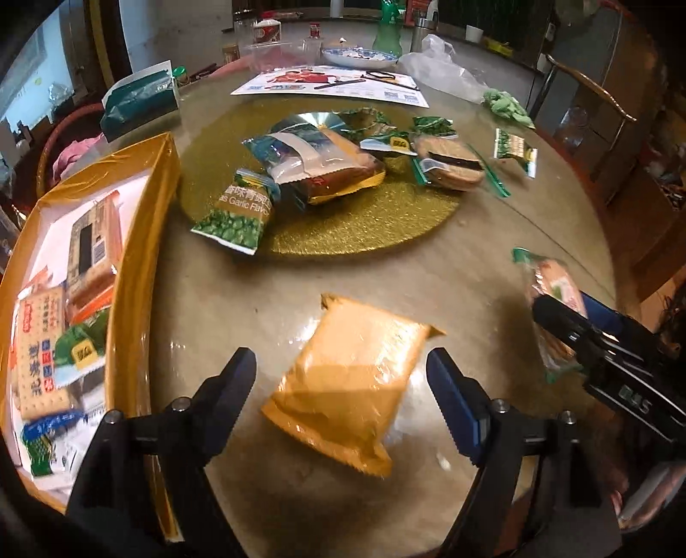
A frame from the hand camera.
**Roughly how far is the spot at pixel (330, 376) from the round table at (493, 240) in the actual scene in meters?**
Approx. 0.207 m

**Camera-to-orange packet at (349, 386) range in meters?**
Approx. 0.111 m

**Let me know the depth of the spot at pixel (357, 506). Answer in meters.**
Approx. 0.116 m

